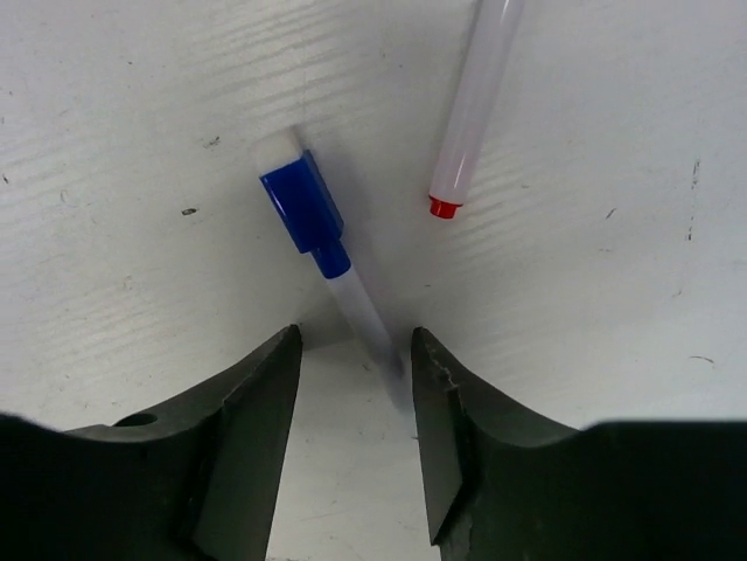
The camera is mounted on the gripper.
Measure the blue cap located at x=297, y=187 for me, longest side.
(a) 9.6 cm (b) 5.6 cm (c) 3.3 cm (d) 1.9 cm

c

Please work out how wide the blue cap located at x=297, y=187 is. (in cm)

1.5 cm

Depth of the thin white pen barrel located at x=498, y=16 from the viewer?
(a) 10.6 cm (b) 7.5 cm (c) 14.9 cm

a

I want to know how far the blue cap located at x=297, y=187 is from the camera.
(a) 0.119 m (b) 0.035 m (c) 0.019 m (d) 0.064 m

a

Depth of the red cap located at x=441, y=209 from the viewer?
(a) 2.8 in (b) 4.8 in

b

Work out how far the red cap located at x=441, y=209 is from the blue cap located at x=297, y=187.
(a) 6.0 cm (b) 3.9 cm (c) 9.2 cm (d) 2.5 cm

b

